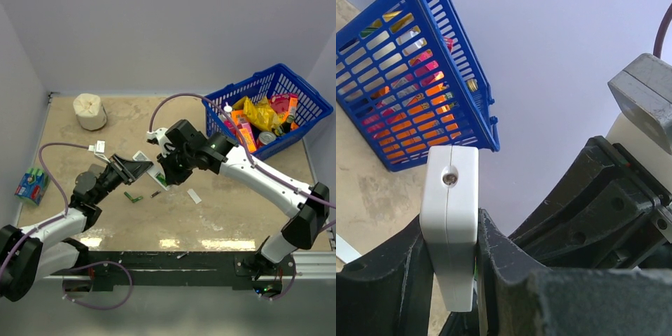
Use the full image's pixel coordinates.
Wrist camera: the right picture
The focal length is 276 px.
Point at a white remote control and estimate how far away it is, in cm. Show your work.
Position in the image: (450, 210)
Endpoints: (421, 227), (477, 229)
Size in pixels = √((477 − 421)² + (229 − 227)²) = 56 px
Real size ≈ 1.9 cm
Distance from the camera = focal length × real size / size in pixels = 276 × 1.9 / 56 = 9.4 cm
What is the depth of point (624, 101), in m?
0.143
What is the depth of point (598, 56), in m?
0.707
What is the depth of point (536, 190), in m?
0.773
